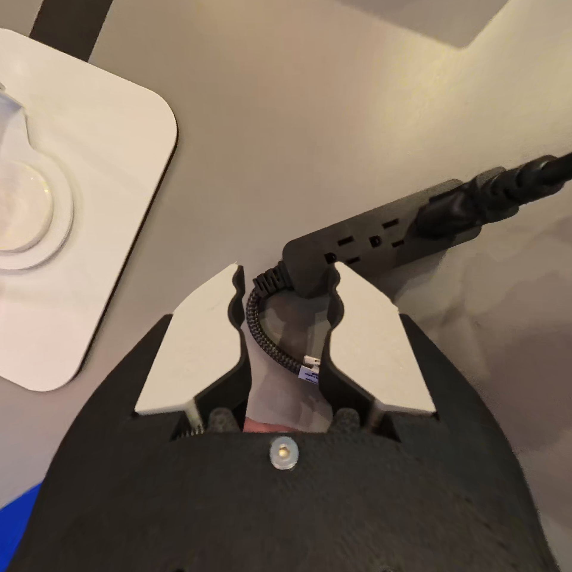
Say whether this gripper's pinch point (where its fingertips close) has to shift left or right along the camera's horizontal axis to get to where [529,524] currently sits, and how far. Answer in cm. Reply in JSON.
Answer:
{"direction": "right", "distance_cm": 4.4}

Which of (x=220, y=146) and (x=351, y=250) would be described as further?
(x=220, y=146)

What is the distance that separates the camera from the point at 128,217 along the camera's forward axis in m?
0.169

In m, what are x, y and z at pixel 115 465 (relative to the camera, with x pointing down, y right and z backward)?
(0.038, -0.036, -0.050)

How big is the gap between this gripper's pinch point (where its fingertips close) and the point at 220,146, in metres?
0.104

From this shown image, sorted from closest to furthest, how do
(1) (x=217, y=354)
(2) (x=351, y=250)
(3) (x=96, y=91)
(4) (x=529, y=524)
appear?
1. (4) (x=529, y=524)
2. (1) (x=217, y=354)
3. (2) (x=351, y=250)
4. (3) (x=96, y=91)

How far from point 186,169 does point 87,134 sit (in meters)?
0.073

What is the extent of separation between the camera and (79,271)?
0.560ft

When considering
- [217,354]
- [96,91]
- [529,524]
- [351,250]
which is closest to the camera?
[529,524]

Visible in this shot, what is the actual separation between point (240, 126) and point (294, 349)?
163mm

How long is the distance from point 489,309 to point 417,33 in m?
0.198

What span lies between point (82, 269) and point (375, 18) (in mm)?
271

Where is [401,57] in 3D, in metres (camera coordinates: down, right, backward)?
(-0.159, 0.080, -0.166)

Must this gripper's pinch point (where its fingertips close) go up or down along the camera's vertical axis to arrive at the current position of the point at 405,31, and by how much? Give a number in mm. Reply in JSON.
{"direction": "up", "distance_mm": 165}

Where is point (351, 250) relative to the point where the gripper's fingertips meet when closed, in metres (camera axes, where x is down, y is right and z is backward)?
(-0.011, 0.040, -0.004)

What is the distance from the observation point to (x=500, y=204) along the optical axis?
0.329 feet

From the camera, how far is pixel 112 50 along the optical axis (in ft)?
0.566

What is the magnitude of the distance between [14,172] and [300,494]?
252 millimetres

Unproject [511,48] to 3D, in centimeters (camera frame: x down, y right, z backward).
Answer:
(-16.2, 15.4, -16.3)

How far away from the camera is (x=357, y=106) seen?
0.551 feet

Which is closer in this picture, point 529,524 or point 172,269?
point 529,524

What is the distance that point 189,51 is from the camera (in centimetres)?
17.1

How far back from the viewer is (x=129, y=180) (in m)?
0.169

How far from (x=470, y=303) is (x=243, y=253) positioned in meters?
0.162

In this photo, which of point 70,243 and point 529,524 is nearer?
point 529,524

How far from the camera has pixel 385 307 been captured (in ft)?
0.305

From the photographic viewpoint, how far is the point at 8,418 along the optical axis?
17.7 cm
